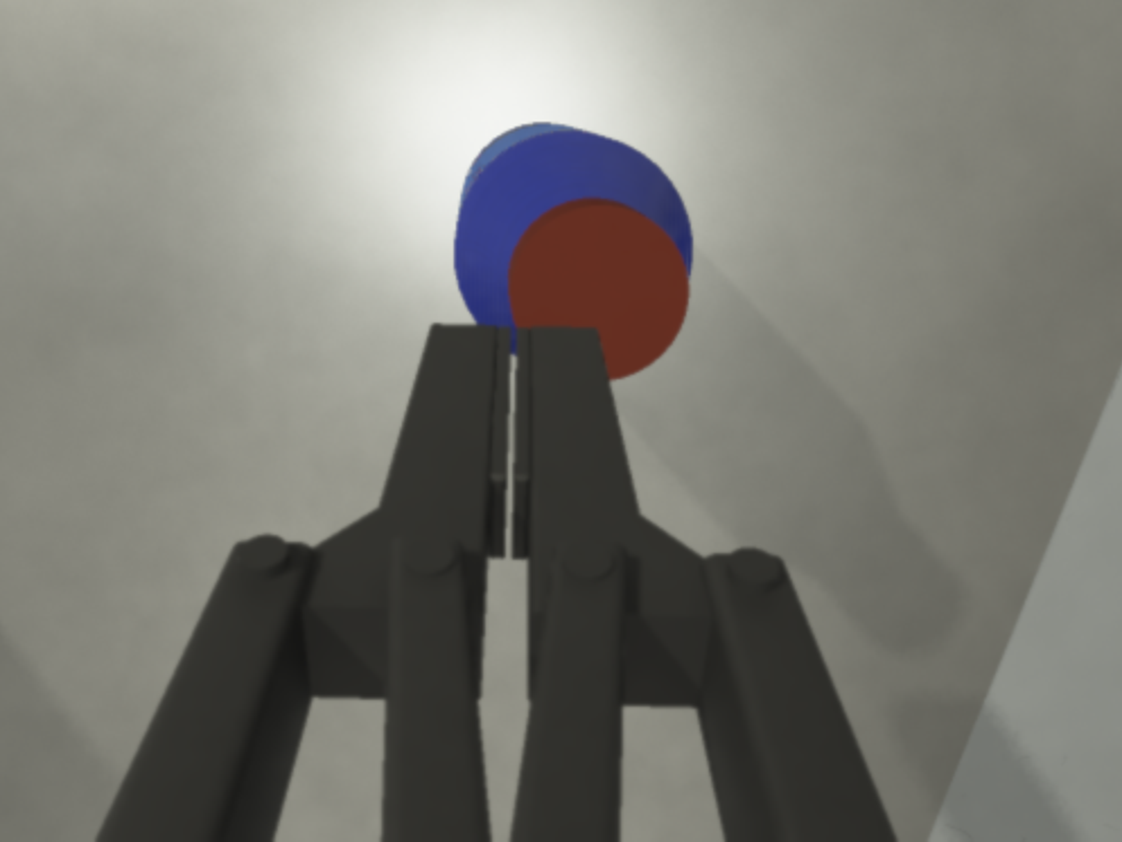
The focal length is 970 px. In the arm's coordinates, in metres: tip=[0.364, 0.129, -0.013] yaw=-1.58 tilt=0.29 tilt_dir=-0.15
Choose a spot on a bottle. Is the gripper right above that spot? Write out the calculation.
Bottle: pixel (574, 242)
Where the gripper would land: (503, 293)
Error right in the image ~ 0.010 m
Error up in the image ~ 0.013 m
Image right, in the arm's axes = (cos(yaw), sin(yaw)) = (cos(-1.58), sin(-1.58)) = (-0.009, -1.000)
Image up, in the arm's axes = (-sin(yaw), cos(yaw)) = (1.000, -0.009)
Move = error right * image right + error up * image up = 0.010 * (-0.009, -1.000) + 0.013 * (1.000, -0.009) = (0.013, -0.010) m
Target = tip + move = (0.364, 0.129) + (0.013, -0.010) = (0.377, 0.119) m
Distance to move = sqrt(0.013**2 + (-0.010)**2) = 0.016 m
Lined up (within 0.02 m)? 0.016 < 0.02, so yes
